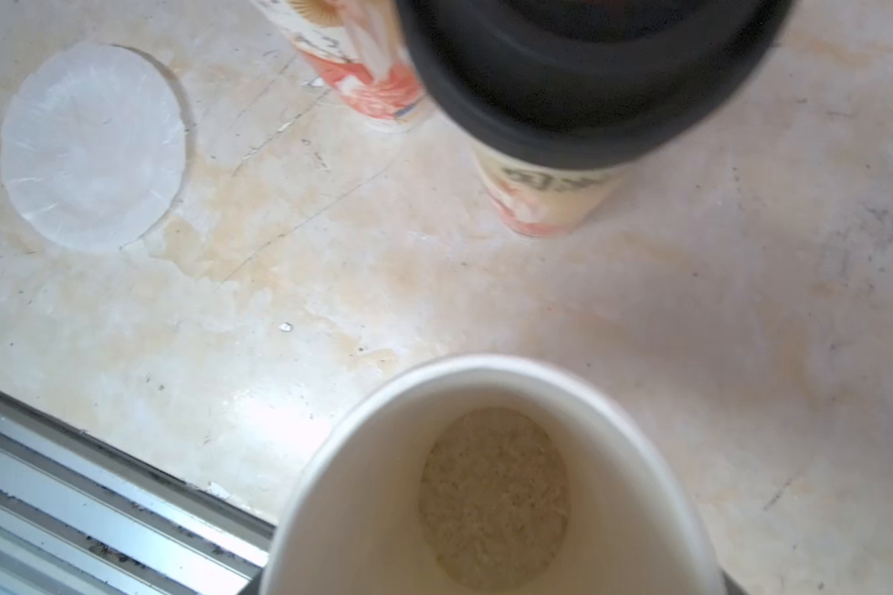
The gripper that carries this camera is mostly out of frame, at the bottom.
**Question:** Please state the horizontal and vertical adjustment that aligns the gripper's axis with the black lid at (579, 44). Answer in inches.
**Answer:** It's 0.7 in to the right and 3.7 in up.

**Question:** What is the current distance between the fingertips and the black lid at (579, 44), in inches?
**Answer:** My estimate: 4.0 in.

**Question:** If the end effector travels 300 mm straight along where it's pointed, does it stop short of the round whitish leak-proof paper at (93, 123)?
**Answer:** No.

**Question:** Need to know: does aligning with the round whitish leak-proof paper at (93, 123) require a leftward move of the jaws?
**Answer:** Yes.

